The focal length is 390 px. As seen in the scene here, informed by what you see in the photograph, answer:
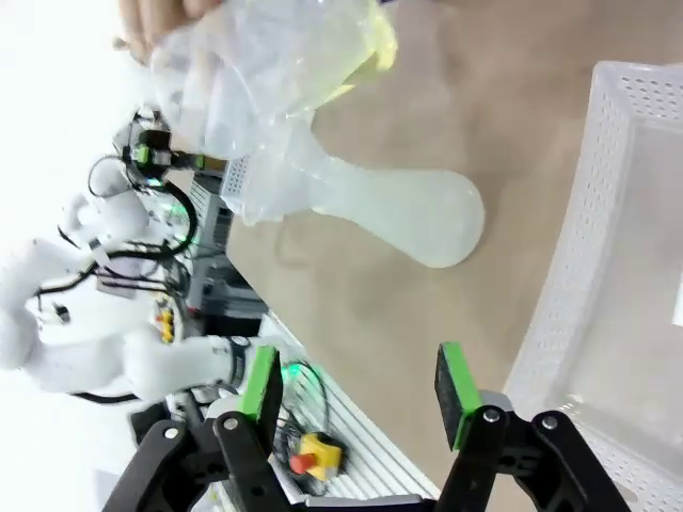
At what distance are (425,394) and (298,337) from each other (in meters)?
0.291

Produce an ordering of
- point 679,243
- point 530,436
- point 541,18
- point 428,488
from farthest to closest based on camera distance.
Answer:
point 428,488 → point 541,18 → point 679,243 → point 530,436

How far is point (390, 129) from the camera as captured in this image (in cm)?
51.7

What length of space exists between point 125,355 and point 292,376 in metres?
0.391

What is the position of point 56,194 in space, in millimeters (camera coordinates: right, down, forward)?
(-2616, -612, 2822)

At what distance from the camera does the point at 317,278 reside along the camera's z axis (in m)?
0.620

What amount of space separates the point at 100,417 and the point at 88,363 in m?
2.112

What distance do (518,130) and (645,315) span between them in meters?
0.218

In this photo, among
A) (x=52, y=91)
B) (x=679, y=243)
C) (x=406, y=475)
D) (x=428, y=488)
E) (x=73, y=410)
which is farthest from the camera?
(x=52, y=91)

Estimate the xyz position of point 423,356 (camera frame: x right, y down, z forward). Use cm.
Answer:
(9.0, 10.7, 42.4)

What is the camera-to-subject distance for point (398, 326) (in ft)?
1.517

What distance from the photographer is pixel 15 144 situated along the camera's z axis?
2.360 m

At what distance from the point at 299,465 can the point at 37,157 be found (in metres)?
3.397

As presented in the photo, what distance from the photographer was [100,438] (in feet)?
7.034

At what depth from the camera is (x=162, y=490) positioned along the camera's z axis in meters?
0.083

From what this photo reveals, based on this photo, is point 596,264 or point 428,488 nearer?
point 596,264

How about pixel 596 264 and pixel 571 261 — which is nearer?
pixel 571 261

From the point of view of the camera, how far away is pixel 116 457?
2.173 m

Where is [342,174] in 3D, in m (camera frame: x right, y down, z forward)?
(-0.001, -0.069, 0.301)

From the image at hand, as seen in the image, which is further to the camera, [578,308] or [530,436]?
[578,308]

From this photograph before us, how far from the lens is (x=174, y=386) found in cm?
76.2

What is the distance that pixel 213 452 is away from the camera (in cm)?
9.9

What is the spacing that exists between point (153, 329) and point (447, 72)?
2.586 feet
